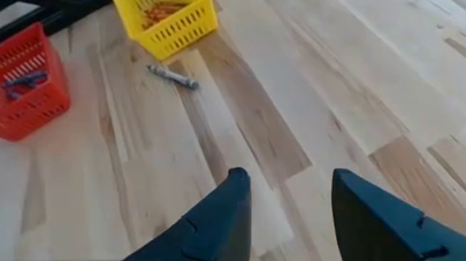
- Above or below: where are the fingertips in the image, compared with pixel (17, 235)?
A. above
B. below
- A. above
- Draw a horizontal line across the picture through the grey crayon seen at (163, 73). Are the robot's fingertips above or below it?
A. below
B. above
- A. below
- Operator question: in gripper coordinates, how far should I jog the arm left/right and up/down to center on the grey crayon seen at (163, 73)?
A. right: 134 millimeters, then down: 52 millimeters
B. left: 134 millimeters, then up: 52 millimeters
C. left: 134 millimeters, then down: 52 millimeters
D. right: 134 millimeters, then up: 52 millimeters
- C. left: 134 millimeters, then down: 52 millimeters
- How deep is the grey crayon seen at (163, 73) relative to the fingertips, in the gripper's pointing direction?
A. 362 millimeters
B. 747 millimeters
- A. 362 millimeters
